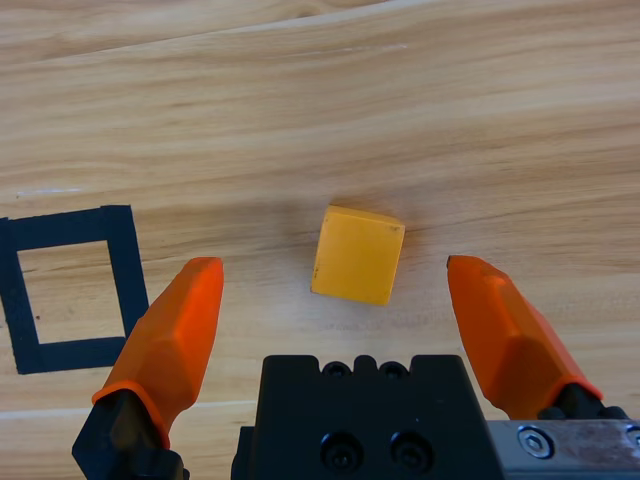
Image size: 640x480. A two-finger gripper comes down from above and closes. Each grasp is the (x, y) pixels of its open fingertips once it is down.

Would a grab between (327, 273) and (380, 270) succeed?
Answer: No

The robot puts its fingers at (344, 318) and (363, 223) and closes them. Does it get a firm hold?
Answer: No

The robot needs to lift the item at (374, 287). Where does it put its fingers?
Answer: [[302, 238], [412, 259]]

